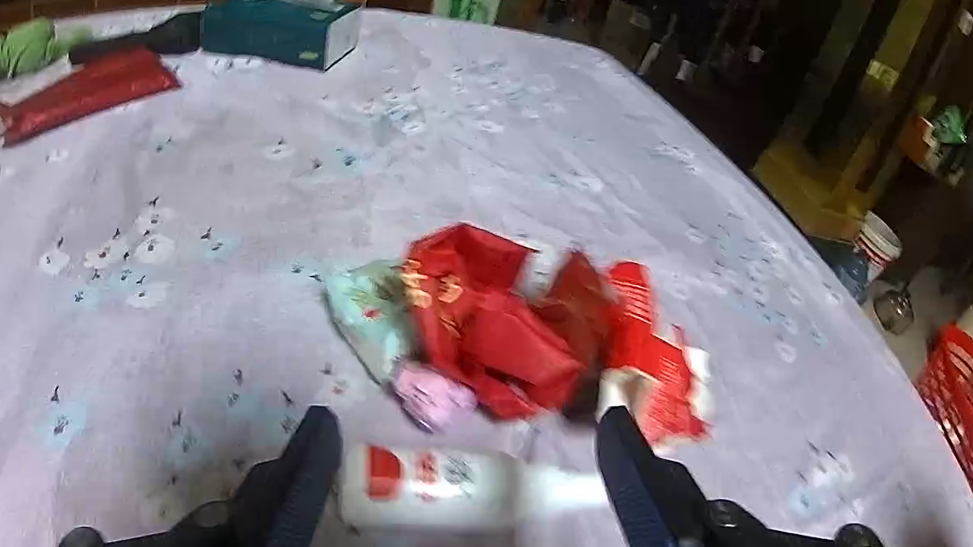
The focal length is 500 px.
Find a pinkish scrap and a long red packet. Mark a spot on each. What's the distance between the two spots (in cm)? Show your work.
Pinkish scrap: pixel (432, 391), depth: about 18.5 cm
Long red packet: pixel (85, 93), depth: about 29.7 cm
Offset in the image plane: about 36.5 cm
Depth offset = 29.7 - 18.5 = 11.2 cm
Straight-line distance = sqrt(offset in the image plane^2 + depth offset^2) = sqrt(36.5^2 + 11.2^2) = 38.2 cm
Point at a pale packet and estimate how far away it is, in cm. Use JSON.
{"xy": [368, 315], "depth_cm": 20.7}
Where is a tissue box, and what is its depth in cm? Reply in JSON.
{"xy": [279, 28], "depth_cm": 39.5}
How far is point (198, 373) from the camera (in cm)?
18.7
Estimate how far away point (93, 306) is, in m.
0.191
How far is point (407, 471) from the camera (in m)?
0.152
